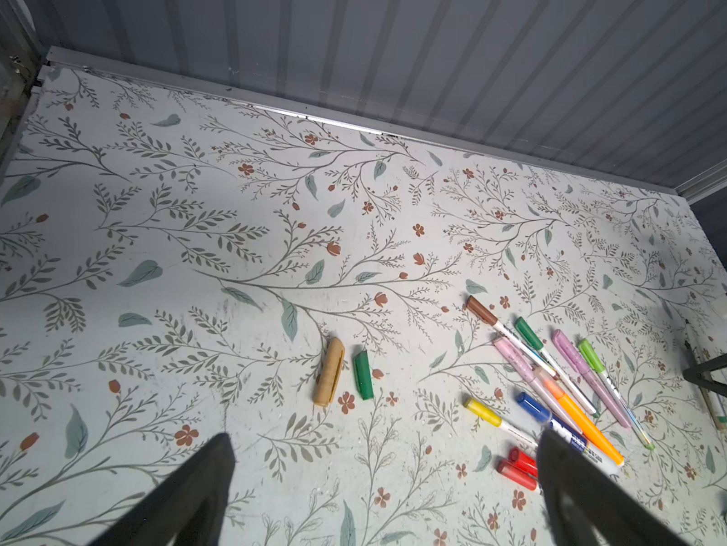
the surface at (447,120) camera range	48.8cm
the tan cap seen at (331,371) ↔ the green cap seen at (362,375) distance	3.1cm
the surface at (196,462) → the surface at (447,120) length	52.3cm
